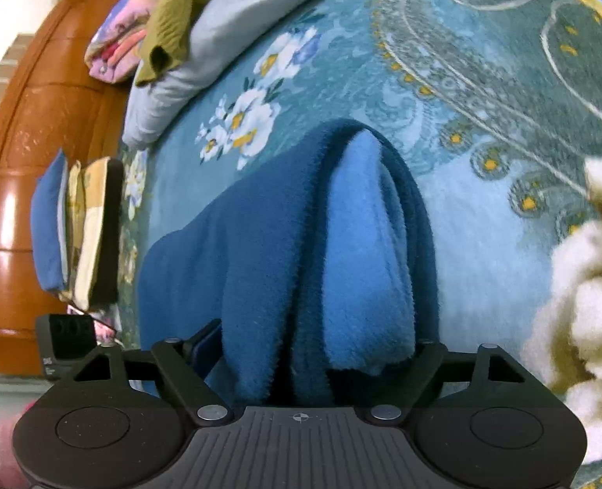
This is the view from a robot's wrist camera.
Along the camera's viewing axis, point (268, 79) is 27.5 centimeters out.
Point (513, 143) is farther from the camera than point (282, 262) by 3.6 centimeters.
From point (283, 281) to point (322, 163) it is 3.8 centimeters.
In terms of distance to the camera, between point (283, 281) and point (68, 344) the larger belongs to point (68, 344).
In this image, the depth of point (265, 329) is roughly 7.4 centimeters.
